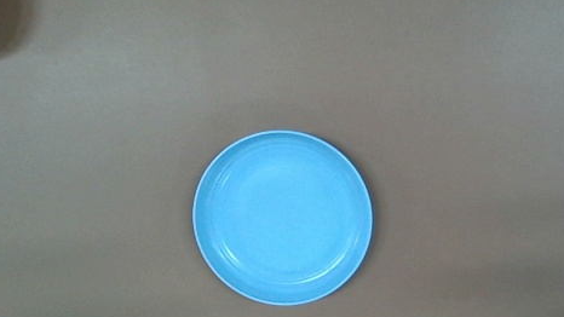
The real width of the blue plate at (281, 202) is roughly 201 millimeters.
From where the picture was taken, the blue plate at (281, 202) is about 537 millimeters away.
